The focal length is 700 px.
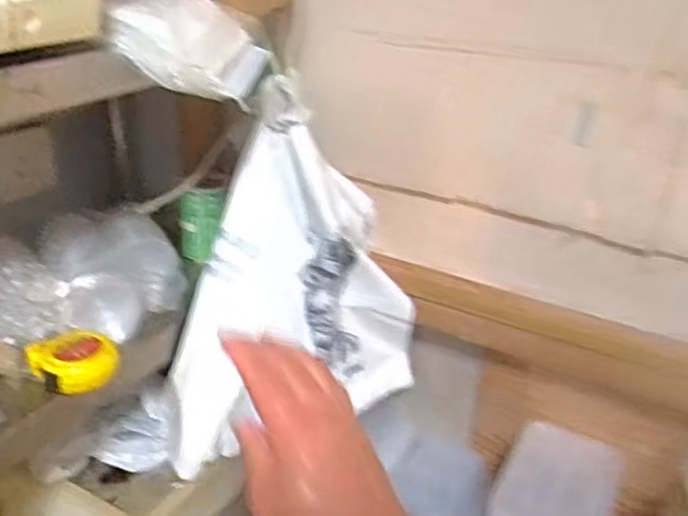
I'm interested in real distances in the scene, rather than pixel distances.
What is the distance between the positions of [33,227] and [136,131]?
0.182m

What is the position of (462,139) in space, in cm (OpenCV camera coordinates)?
(13.0, -13.1, 76.4)

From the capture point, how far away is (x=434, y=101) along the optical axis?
762mm

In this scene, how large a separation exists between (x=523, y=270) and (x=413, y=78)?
268mm

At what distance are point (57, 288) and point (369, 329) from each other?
13.84 inches

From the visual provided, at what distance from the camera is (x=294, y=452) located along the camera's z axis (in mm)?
360

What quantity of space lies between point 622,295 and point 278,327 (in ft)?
1.218

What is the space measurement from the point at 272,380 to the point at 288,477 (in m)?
0.053

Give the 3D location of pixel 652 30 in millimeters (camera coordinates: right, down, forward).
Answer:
(275, -203, 620)

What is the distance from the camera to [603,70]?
2.164ft

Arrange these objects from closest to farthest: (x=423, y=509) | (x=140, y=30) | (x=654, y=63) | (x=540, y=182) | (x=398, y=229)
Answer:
(x=140, y=30) → (x=654, y=63) → (x=540, y=182) → (x=423, y=509) → (x=398, y=229)

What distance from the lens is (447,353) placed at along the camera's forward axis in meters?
0.947

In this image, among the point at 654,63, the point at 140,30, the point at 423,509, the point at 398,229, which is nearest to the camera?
the point at 140,30

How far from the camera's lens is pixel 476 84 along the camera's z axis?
734mm

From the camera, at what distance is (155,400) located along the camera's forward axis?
0.812m

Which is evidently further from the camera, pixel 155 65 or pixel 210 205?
pixel 210 205

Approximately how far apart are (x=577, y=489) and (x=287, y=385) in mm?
513

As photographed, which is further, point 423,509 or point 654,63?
point 423,509

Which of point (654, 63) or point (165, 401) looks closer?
point (654, 63)

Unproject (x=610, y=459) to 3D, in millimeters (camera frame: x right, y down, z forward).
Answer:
(305, 231, 796)

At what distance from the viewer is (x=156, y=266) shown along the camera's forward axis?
2.570 feet

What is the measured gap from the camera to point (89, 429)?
816 mm

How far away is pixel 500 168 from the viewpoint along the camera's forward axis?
75.5 cm
